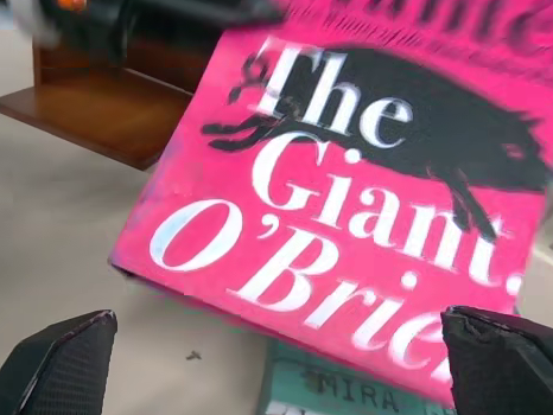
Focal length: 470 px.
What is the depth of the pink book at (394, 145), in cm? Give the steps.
True size ~ 14.1 cm
Opposite edges: (207, 67), (542, 207)
Apparent size = sqrt((542 - 207)**2 + (207 - 67)**2) = 363 px
Distance from the camera = focal length * true size / apparent size = 470 * 14.1 / 363 = 18.3 cm
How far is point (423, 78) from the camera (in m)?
0.18
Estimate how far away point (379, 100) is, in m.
0.18
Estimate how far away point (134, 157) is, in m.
0.41
